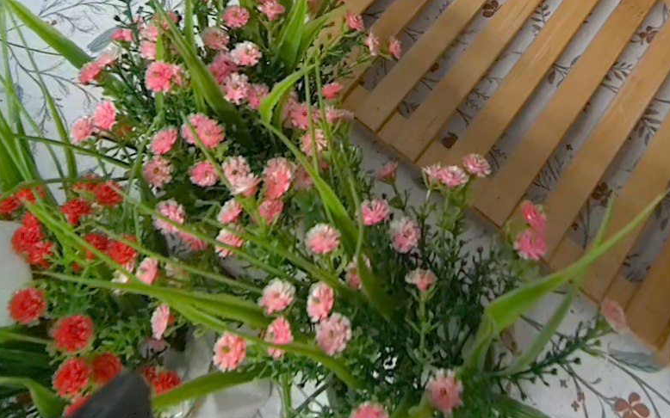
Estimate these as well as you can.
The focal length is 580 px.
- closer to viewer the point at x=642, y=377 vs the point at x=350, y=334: the point at x=350, y=334
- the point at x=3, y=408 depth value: 246 mm
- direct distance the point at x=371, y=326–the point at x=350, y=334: 23 mm
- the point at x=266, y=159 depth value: 234 mm
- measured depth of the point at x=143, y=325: 246 mm
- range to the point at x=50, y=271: 236 mm
